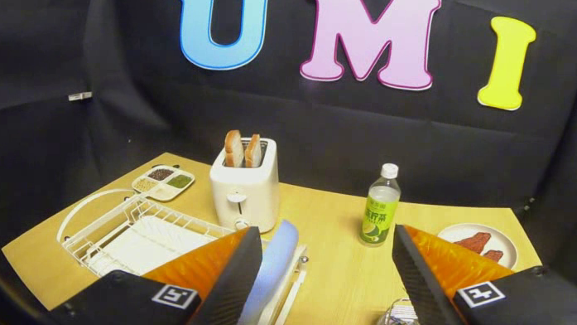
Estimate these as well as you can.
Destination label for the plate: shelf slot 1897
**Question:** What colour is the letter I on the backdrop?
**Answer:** Yellow

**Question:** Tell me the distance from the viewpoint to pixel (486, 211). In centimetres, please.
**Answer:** 58 cm

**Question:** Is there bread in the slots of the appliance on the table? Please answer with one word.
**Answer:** Yes

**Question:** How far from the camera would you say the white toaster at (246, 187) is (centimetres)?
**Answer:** 50 cm

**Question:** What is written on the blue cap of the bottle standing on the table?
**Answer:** The bottle's cap is white, not blue.

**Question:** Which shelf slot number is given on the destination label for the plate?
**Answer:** Slot 1897

